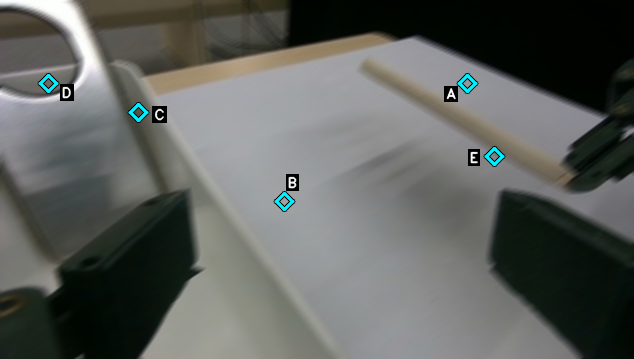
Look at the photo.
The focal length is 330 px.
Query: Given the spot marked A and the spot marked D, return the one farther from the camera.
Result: the spot marked A
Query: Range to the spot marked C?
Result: 238 mm
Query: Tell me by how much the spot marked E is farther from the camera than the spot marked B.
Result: 89 mm
